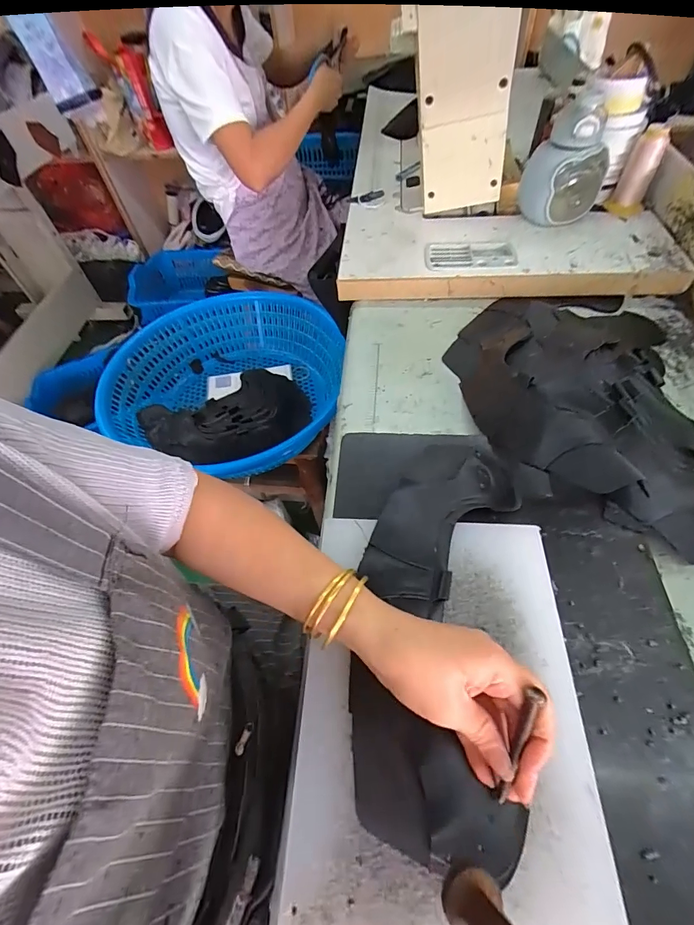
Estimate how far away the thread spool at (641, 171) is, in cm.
67.4
